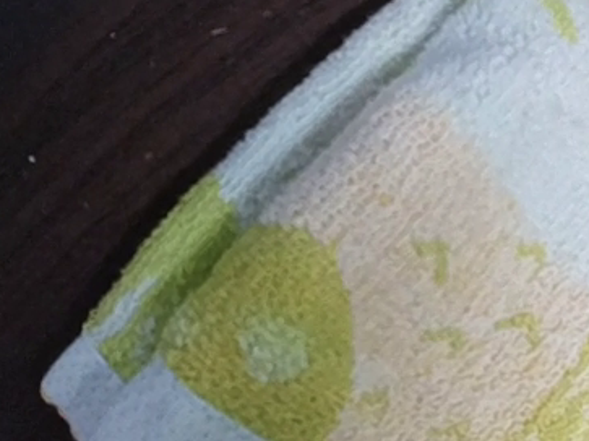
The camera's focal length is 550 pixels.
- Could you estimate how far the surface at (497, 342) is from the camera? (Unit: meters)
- ~0.090 m.
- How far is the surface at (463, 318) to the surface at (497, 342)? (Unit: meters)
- ~0.009 m.
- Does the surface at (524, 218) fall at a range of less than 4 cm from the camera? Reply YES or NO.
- NO.
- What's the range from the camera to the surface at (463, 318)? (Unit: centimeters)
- ~8.8 cm.
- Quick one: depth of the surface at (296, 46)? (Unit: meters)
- ~0.101 m.
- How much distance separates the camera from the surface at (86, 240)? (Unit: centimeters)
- ~9.7 cm.
